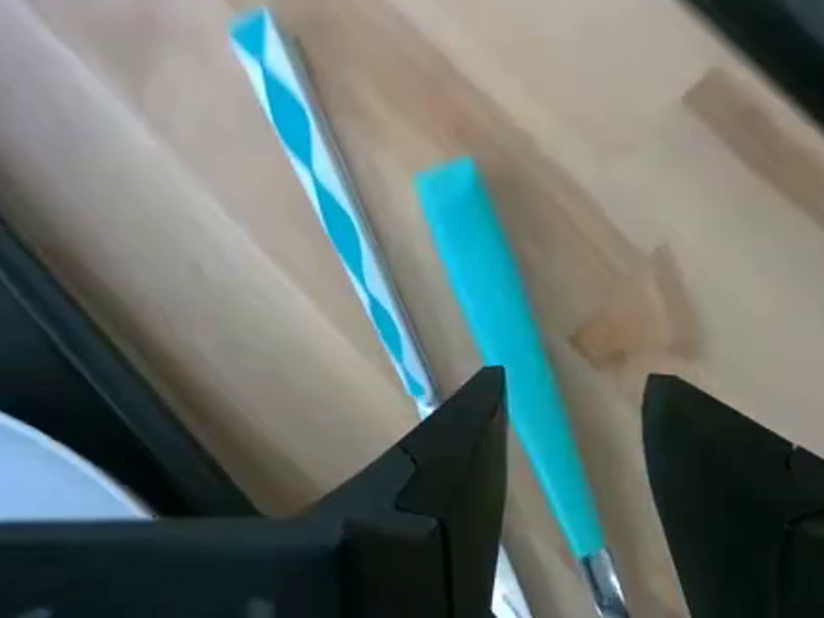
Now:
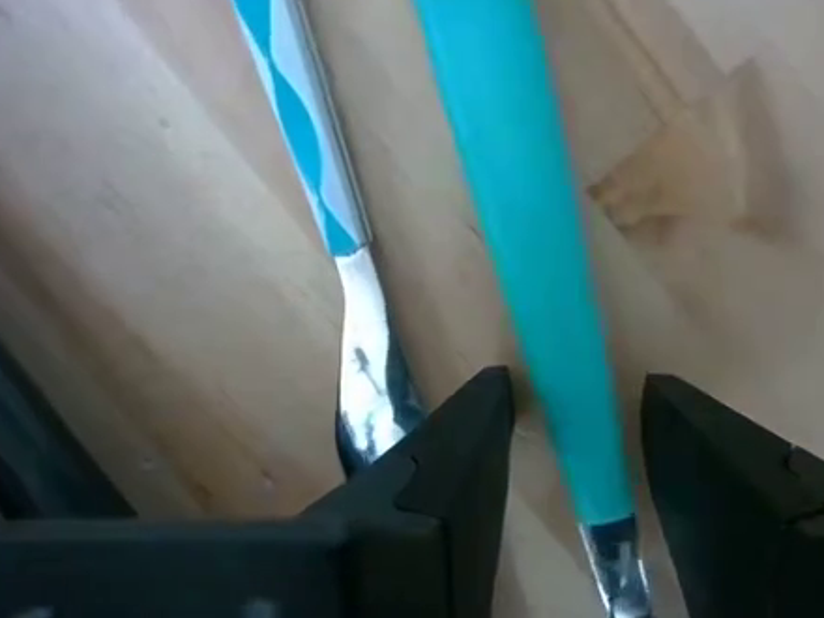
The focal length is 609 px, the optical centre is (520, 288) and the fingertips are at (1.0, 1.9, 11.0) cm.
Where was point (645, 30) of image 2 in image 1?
[591, 235]
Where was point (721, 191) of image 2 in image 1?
[652, 331]
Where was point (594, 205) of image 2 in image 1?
[573, 349]
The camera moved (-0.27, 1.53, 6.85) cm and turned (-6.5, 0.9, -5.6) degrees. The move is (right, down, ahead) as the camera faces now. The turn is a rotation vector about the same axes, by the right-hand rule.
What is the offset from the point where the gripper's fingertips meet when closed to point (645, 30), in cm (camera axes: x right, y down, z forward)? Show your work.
In image 1: (591, 235)
Lens distortion: small
Without the rotation = (591, 235) rotated by (6.5, -0.9, 5.6) degrees = (591, 172)
Parallax in y = 172 - 30 = 142 px
Pixels from centre = 172 - 288 = -116 px
Depth = (focal length * move down - pixels from centre * move ahead) / parallax = (609 * 1.53 - (-116) * 6.85) / 142 = (931.77 - (-794.6)) / 142 = 1726.37 / 142 = 12.2 cm
Right of the camera = (x - centre x) * depth / focal length = (645 - 520) * 12.2 / 609 = 2.5 cm
Down from the camera = (y - centre y) * depth / focal length = (30 - 288) * 12.2 / 609 = -5.2 cm
From the fingertips = (right, down, depth) - fingertips = (2.5, -5.2, 12.2) - (1.0, 1.9, 11.0) = (1.5, -7.1, 1.2) cm
Would the fingertips close on that exact spot? no
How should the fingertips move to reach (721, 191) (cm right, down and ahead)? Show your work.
In image 1: (652, 331)
Lens distortion: small
Without the rotation = (652, 331) rotated by (6.5, -0.9, 5.6) degrees = (640, 274)
Parallax in y = 274 - 191 = 83 px
Pixels from centre = 274 - 288 = -14 px
Depth = (focal length * move down - pixels from centre * move ahead) / parallax = (609 * 1.53 - (-14) * 6.85) / 83 = (931.77 - (-95.9)) / 83 = 1027.67 / 83 = 12.4 cm
Right of the camera = (x - centre x) * depth / focal length = (721 - 520) * 12.4 / 609 = 4.1 cm
Down from the camera = (y - centre y) * depth / focal length = (191 - 288) * 12.4 / 609 = -2.0 cm
From the fingertips = (right, down, depth) - fingertips = (4.1, -2.0, 12.4) - (1.0, 1.9, 11.0) = (3.1, -3.9, 1.4) cm
Would the fingertips close on that exact spot? no
